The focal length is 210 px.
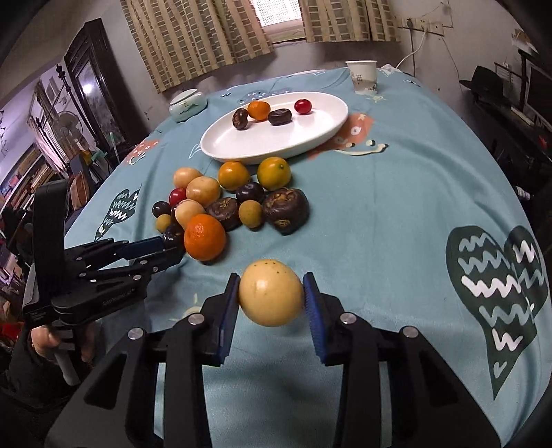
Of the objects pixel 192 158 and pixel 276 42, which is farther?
pixel 276 42

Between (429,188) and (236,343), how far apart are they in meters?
0.24

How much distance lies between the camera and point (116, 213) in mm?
342

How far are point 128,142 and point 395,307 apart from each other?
1938 mm

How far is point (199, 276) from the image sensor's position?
7.80 inches

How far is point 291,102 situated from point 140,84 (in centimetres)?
159.1

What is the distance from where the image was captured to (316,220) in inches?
7.98

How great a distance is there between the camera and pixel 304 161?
25.7cm

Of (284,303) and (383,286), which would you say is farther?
(383,286)

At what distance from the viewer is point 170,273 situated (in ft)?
0.69

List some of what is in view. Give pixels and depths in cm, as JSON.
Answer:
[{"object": "bench", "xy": [397, 214], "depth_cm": 17.6}, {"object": "white plate", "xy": [311, 138], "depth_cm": 24.1}, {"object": "pale yellow fruit", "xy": [271, 297], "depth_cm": 9.8}]

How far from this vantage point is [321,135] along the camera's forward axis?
9.50 inches

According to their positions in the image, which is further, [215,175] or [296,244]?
[215,175]

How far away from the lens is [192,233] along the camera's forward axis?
0.18 metres

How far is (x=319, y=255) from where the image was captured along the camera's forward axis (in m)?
0.18

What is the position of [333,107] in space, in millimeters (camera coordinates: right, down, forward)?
(106, -207, 322)

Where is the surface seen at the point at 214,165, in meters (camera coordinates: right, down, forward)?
(-0.095, -0.097, 0.328)

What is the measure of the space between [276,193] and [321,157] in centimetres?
9.0
